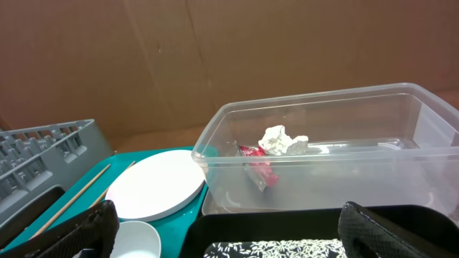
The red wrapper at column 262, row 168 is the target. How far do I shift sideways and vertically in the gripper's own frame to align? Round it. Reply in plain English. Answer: Shift 2 in right and 4 in down.
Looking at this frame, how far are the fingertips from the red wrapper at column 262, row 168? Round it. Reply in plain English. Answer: Distance from the fingertips to the red wrapper at column 262, row 168: 7 in.
